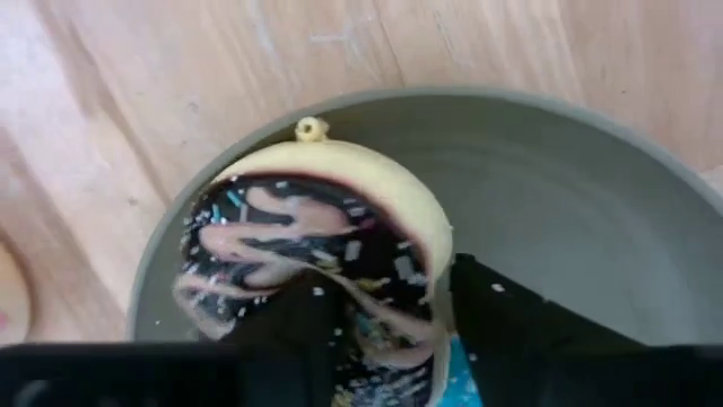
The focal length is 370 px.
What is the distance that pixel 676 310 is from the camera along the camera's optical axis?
0.361ft

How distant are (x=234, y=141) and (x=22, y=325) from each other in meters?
0.13

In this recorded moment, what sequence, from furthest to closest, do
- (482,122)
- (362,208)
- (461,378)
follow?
(461,378) > (482,122) > (362,208)

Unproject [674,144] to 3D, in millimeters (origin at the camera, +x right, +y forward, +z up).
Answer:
(89, 104, 17)

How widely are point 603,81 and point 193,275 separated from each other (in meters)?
0.12

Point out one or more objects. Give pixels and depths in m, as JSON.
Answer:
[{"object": "chocolate donut", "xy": [328, 226], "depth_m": 0.087}]

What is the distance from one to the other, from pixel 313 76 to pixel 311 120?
0.02 m

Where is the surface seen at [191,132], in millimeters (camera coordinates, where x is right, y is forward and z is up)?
(-58, 124, 25)

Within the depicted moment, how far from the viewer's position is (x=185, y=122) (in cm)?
12.3

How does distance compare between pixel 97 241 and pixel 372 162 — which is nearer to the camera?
pixel 372 162

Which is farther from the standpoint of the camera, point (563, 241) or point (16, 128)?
point (16, 128)

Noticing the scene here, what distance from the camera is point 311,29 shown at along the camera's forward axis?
0.11 metres

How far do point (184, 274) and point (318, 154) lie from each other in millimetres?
49

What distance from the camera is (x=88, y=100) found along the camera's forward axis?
12.6 centimetres

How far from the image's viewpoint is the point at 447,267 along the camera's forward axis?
96 millimetres

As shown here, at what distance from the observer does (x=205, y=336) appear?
9.8 cm

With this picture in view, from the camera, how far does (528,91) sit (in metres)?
0.10

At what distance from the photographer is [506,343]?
7.0 centimetres
